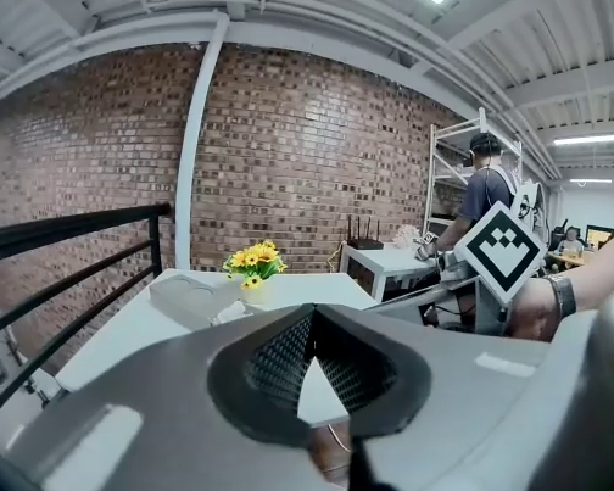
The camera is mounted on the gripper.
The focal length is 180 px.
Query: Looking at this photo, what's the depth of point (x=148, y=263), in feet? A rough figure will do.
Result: Relative to the camera, point (x=148, y=263) sits at a depth of 4 ft.
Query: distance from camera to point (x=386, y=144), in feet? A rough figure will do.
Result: Measured from the camera, point (x=386, y=144) is 5 ft away.
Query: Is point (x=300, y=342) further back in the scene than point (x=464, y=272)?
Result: nope
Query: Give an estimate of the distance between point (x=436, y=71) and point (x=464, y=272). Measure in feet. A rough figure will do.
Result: Straight-line distance, point (x=436, y=71) to point (x=464, y=272): 8 ft.
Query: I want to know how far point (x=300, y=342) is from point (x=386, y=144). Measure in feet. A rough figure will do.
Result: Straight-line distance, point (x=300, y=342) to point (x=386, y=144): 6 ft.
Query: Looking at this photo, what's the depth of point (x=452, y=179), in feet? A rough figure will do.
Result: In camera coordinates, point (x=452, y=179) has a depth of 5 ft.
